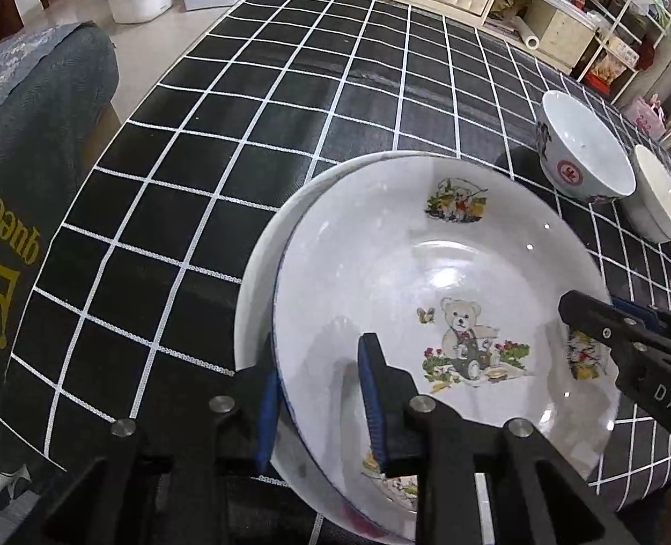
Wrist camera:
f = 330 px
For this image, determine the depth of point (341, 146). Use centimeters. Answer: 21.0 centimeters or so.
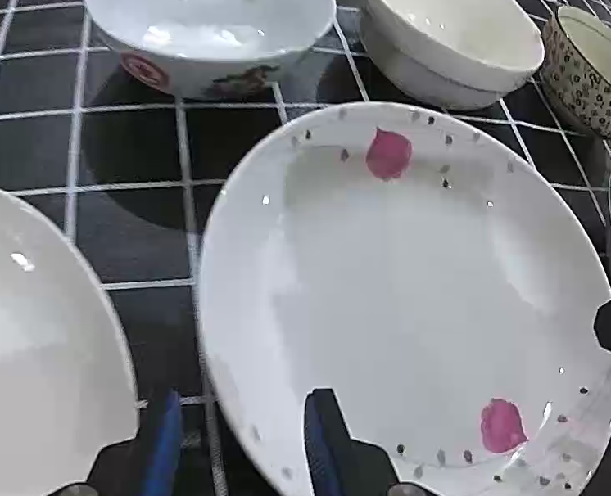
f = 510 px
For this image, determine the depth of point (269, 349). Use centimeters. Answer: 17.5 centimeters or so.
